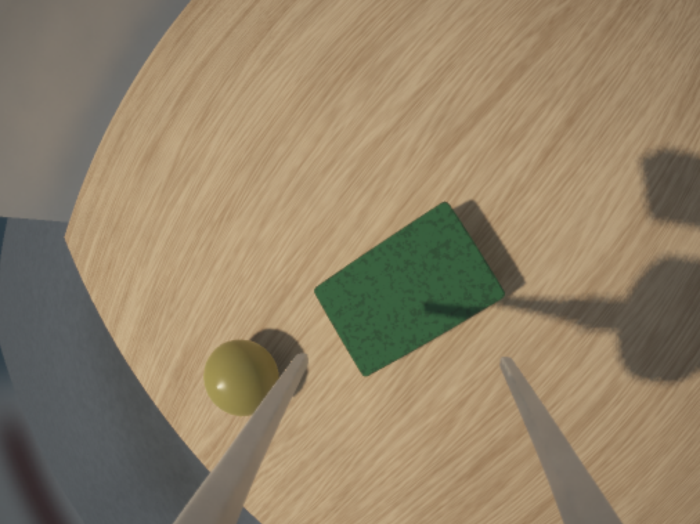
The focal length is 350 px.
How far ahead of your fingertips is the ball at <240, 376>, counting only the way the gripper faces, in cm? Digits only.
6.0
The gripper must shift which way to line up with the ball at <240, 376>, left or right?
left
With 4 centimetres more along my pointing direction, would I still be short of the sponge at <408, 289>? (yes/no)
Yes
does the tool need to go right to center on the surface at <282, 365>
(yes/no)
No
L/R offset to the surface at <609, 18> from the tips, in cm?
right 16.1
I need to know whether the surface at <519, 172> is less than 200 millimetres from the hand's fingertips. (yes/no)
Yes
